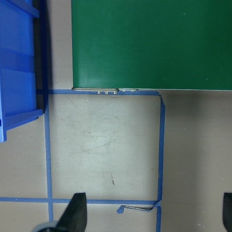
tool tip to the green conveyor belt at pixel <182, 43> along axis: 23.4 centimeters.
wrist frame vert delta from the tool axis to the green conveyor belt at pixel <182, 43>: Up by 15.4 centimeters.
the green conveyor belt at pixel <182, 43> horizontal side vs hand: Right.
